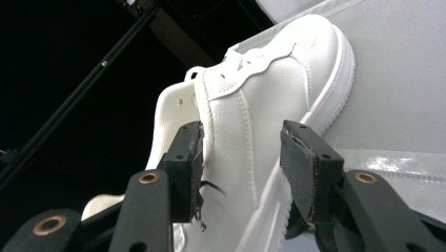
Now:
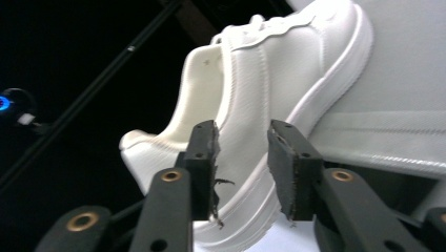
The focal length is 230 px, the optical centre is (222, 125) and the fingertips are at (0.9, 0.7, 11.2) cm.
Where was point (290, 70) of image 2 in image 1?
[276, 109]
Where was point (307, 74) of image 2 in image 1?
[293, 110]
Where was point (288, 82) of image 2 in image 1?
[273, 124]
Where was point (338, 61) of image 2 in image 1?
[323, 92]
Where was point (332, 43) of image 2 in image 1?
[316, 73]
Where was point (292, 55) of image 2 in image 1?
[276, 91]
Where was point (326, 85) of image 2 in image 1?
[313, 119]
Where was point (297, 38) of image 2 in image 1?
[279, 72]
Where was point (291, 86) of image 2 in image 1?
[276, 128]
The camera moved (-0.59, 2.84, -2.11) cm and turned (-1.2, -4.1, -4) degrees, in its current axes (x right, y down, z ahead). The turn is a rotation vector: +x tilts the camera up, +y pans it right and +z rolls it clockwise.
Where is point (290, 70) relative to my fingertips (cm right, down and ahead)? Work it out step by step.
Same point in image 1: (276, 109)
Lens distortion: small
Corrected for the turn = (276, 109) rotated by (1.2, 4.1, 4) degrees = (295, 108)
Shift in y = 108 - 70 = 38 px
Pixels from centre = 108 - 125 = -17 px
Depth = (focal length * move down - pixels from centre * move ahead) / shift = (230 * 2.84 - (-17) * (-2.11)) / 38 = (653.2 - 35.87) / 38 = 617.33 / 38 = 16.2 cm
Right of the camera = (x - centre x) * depth / focal length = (290 - 222) * 16.2 / 230 = 4.8 cm
Down from the camera = (y - centre y) * depth / focal length = (70 - 125) * 16.2 / 230 = -3.9 cm
From the fingertips = (right, down, depth) - fingertips = (4.8, -3.9, 16.2) - (0.9, 0.7, 11.2) = (3.9, -4.6, 5.0) cm
Between the fingers? no
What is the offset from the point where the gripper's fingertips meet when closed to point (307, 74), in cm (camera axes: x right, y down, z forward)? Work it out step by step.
Same point in image 1: (293, 110)
Lens distortion: small
Corrected for the turn = (293, 110) rotated by (1.2, 4.1, 4) degrees = (313, 110)
Shift in y = 110 - 74 = 36 px
Pixels from centre = 110 - 125 = -15 px
Depth = (focal length * move down - pixels from centre * move ahead) / shift = (230 * 2.84 - (-15) * (-2.11)) / 36 = (653.2 - 31.65) / 36 = 621.55 / 36 = 17.3 cm
Right of the camera = (x - centre x) * depth / focal length = (307 - 222) * 17.3 / 230 = 6.4 cm
Down from the camera = (y - centre y) * depth / focal length = (74 - 125) * 17.3 / 230 = -3.8 cm
From the fingertips = (right, down, depth) - fingertips = (6.4, -3.8, 17.3) - (0.9, 0.7, 11.2) = (5.5, -4.5, 6.1) cm
Between the fingers? no
